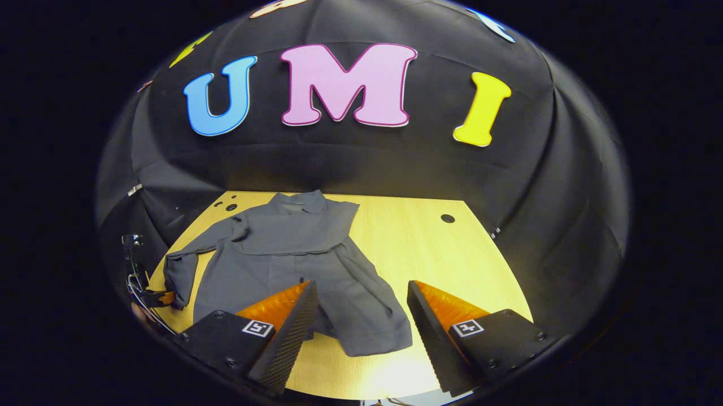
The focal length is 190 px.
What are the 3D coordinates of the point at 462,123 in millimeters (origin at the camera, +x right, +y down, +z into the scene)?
(311, -301, 445)

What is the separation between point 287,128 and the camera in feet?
1.537

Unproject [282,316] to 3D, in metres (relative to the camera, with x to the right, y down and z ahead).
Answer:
(-0.048, 0.073, 0.082)

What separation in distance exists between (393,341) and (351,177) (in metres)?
0.571

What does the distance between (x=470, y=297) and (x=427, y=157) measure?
0.496 meters

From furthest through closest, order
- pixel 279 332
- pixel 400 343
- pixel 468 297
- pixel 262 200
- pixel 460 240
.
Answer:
pixel 262 200 → pixel 460 240 → pixel 468 297 → pixel 400 343 → pixel 279 332

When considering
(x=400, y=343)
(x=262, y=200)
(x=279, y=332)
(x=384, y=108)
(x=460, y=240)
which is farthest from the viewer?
(x=262, y=200)

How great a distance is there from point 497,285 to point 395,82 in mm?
679

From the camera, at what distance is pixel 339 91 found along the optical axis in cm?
38.2

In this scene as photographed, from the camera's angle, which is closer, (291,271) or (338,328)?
(338,328)

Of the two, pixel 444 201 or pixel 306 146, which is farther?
pixel 444 201

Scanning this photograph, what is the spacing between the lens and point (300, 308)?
3.77 inches

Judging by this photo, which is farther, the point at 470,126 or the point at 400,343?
the point at 470,126

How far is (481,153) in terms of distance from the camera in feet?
1.717

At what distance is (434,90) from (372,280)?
0.585 m

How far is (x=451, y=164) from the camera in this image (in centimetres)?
57.7

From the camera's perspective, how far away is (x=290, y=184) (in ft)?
2.174

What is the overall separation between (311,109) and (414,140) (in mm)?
322

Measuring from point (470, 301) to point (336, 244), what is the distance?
1.261 feet

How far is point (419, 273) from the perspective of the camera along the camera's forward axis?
41.2cm

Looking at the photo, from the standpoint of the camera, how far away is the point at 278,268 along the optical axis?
1.295 feet

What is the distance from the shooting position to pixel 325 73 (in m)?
0.336

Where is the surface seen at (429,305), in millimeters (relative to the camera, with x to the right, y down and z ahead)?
(44, 73, 98)
